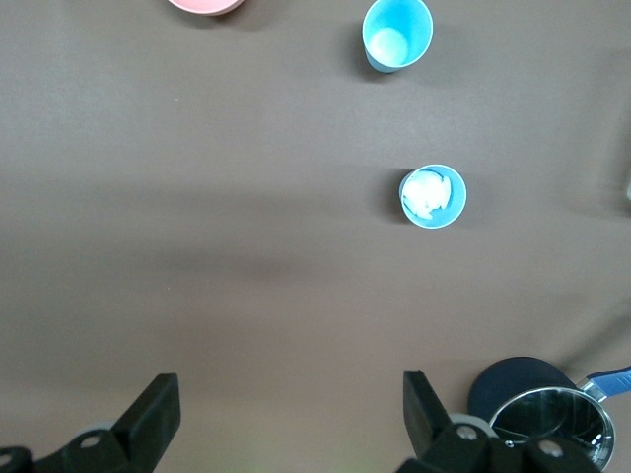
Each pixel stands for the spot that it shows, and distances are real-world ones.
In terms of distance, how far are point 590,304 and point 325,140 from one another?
45.3 cm

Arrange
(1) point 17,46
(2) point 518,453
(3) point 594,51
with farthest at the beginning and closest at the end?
(1) point 17,46 → (3) point 594,51 → (2) point 518,453

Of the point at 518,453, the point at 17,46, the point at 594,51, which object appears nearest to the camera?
the point at 518,453

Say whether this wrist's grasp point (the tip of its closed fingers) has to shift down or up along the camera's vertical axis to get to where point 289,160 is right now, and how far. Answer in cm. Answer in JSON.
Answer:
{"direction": "up", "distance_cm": 16.8}

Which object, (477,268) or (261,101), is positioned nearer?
(261,101)

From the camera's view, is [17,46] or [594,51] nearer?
[594,51]

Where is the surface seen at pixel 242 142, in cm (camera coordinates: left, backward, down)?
(10.5, -52.9, -13.3)

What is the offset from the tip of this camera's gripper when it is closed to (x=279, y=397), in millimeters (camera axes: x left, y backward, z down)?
(51, -451, 198)

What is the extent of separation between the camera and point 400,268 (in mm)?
556

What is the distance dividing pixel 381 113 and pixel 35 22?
0.477 m

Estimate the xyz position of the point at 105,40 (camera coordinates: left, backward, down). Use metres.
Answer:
(0.284, -0.506, -0.265)

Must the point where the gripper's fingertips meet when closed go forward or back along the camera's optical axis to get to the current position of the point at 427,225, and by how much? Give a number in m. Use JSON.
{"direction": "forward", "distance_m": 0.345}

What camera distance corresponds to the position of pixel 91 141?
53.7 centimetres

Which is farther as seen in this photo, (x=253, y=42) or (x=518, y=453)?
(x=253, y=42)

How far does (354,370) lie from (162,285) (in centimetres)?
32.5

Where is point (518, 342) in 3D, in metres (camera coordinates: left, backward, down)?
(-0.302, -0.572, 0.158)

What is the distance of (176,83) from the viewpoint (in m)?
0.514

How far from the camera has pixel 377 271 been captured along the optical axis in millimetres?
560

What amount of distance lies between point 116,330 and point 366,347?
0.395 m

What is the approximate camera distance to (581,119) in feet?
1.634

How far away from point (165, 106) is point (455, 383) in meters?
0.595

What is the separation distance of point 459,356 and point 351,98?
0.414 metres

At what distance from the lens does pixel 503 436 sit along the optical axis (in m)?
0.526

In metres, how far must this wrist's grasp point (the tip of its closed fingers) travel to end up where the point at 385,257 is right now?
0.407

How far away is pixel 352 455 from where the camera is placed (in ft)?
2.074

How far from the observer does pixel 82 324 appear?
1.978ft

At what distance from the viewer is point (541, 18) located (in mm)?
475
